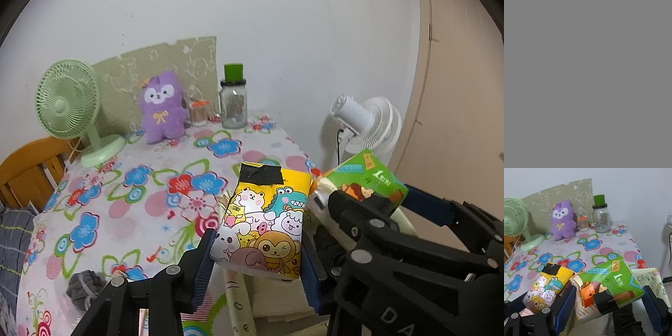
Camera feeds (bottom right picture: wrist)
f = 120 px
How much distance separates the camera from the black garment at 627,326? approx. 16.1 cm
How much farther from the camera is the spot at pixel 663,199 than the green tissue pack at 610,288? approx. 43.7 cm
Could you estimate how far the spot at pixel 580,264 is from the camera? approx. 40.2 cm
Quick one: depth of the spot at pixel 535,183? approx. 56.1 cm
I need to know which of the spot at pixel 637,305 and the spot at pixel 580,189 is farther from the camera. the spot at pixel 580,189
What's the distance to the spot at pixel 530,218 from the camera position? approx. 69.1 cm
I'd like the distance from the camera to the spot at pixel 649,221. approx. 64.1 cm
